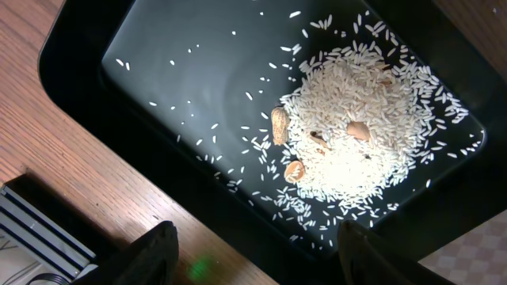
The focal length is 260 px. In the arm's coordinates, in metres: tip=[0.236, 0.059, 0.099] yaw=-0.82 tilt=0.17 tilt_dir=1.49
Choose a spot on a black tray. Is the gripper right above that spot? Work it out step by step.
Black tray: pixel (426, 222)
Where the gripper would land: (271, 142)
Error right in the image: about 0.113 m
Error up in the image: about -0.048 m
Image right, in the arm's axes = (cos(yaw), sin(yaw)) = (cos(-0.82), sin(-0.82)) = (0.682, -0.731)
Image up, in the arm's axes = (-sin(yaw), cos(yaw)) = (0.731, 0.682)
Move = error right * image right + error up * image up = 0.113 * (0.682, -0.731) + (-0.048) * (0.731, 0.682) = (0.042, -0.115) m
Target = tip + move = (0.236, 0.059) + (0.042, -0.115) = (0.278, -0.056) m
Distance to move = sqrt(0.042^2 + (-0.115)^2) = 0.122 m
Lined up (within 0.02 m)? 0.122 >= 0.02, so no
